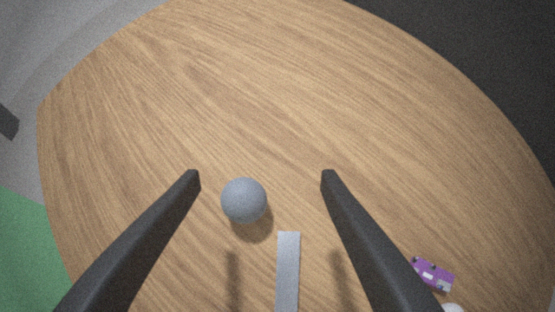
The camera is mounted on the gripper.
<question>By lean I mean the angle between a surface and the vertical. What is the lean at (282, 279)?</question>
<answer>90°</answer>
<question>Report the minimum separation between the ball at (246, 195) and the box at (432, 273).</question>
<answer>0.154 m</answer>
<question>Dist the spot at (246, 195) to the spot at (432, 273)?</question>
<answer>0.199 m</answer>
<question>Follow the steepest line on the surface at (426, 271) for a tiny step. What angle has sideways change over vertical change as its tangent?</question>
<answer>90°</answer>
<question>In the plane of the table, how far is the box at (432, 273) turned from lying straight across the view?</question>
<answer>32°</answer>
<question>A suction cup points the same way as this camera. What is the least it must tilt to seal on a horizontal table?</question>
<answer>25°</answer>
